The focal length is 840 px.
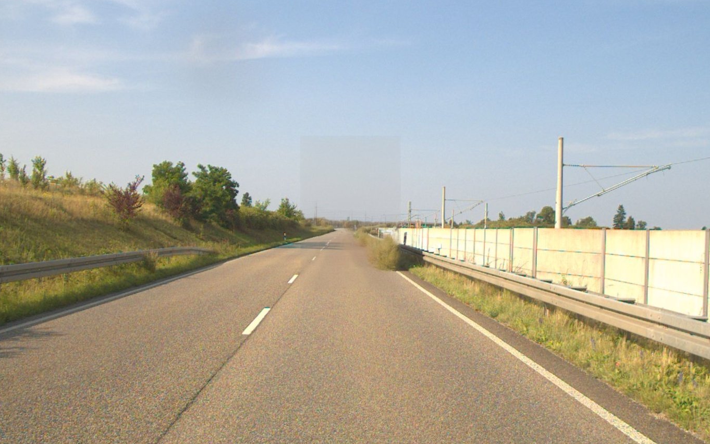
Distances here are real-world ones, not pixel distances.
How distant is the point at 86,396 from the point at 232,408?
1512mm

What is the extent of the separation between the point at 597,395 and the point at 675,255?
884 inches

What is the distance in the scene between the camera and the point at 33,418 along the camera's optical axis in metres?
6.86

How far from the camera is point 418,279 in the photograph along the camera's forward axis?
87.8 ft

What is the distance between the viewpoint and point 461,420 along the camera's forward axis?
6856mm

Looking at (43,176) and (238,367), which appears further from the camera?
(43,176)

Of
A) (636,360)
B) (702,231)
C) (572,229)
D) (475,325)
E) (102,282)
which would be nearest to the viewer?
(636,360)

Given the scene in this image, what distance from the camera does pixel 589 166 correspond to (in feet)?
142

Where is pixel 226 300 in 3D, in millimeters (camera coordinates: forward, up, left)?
(18616, -1641, 2843)

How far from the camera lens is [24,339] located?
1164 cm

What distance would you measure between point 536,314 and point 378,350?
3.91 m

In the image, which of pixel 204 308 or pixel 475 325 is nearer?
pixel 475 325

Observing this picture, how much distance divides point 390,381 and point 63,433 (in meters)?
3.39

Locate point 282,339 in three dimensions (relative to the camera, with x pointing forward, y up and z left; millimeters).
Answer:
(11848, -1581, 1012)

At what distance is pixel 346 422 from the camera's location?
6.68 m

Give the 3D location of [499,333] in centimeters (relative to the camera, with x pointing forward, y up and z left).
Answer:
(1270, -160, -218)

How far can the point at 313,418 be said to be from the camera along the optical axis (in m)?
6.94

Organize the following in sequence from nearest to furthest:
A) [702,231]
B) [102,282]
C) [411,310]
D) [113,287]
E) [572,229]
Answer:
[411,310] → [113,287] → [102,282] → [702,231] → [572,229]

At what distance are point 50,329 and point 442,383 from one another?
7076mm

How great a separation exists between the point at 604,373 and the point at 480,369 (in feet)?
4.45

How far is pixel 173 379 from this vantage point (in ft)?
28.3

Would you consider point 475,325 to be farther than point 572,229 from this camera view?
No

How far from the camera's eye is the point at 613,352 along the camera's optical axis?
9749 millimetres
